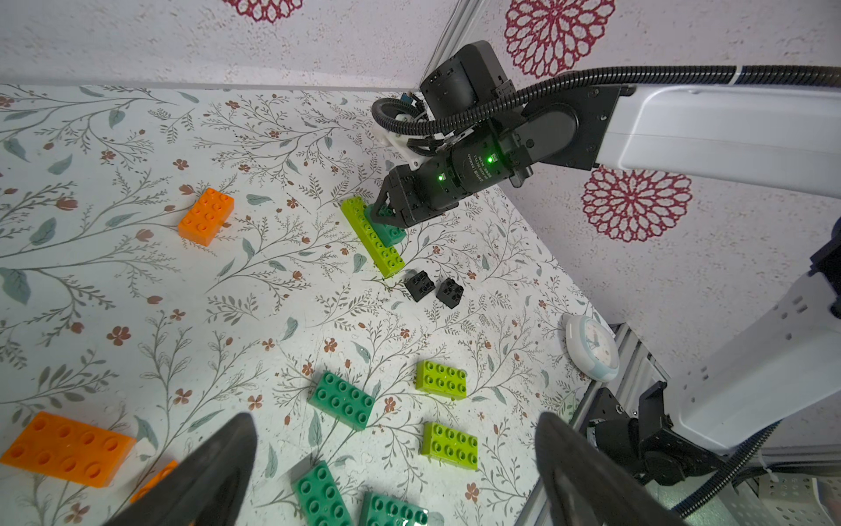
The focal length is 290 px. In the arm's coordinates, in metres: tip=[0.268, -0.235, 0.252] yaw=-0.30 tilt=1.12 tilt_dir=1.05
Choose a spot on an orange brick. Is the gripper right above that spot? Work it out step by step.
Orange brick: pixel (68, 448)
Going straight down, the gripper lands at: (291, 461)
Gap right in the image: about -0.162 m
Gap up in the image: about 0.003 m
Image right, in the arm's axes = (cos(yaw), sin(yaw)) = (cos(-0.30), sin(-0.30)) = (0.955, -0.296)
Image up, in the arm's axes = (-sin(yaw), cos(yaw)) = (0.296, 0.955)
Move = gap right * image right + gap up * image up = -0.162 * (0.955, -0.296) + 0.003 * (0.296, 0.955) = (-0.154, 0.051) m
Goal = tip + move = (0.268, -0.235) + (-0.154, 0.051) = (0.114, -0.184) m
Length of the move = sqrt((-0.154)^2 + 0.051^2) = 0.162 m
Lined up (within 0.02 m)? 0.162 >= 0.02, so no
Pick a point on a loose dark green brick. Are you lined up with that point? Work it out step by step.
Loose dark green brick: pixel (340, 400)
Going straight down, the gripper lands at: (291, 461)
Gap right in the image: about 0.036 m
Gap up in the image: about 0.050 m
Image right, in the arm's axes = (cos(yaw), sin(yaw)) = (cos(-0.30), sin(-0.30)) = (0.955, -0.296)
Image up, in the arm's axes = (-sin(yaw), cos(yaw)) = (0.296, 0.955)
Move = gap right * image right + gap up * image up = 0.036 * (0.955, -0.296) + 0.050 * (0.296, 0.955) = (0.049, 0.037) m
Goal = tip + move = (0.268, -0.235) + (0.049, 0.037) = (0.317, -0.198) m
Length of the move = sqrt(0.049^2 + 0.037^2) = 0.061 m
Lined up (within 0.02 m)? 0.061 >= 0.02, so no
